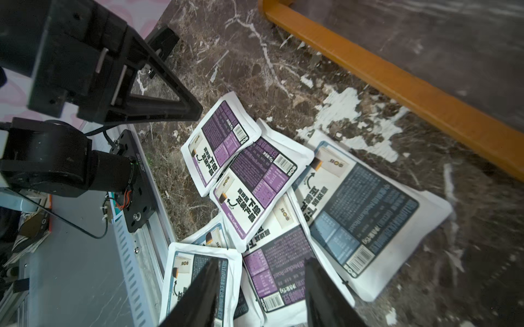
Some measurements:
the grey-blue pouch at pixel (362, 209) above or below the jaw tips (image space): above
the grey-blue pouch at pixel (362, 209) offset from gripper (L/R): 8.9 centimeters right
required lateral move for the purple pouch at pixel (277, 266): right
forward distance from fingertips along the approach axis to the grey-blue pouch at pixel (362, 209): 6.6 centimeters
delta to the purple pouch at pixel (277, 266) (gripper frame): 1.6 centimeters right, 8.0 centimeters down, 5.9 centimeters forward
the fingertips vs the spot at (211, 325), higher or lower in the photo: higher
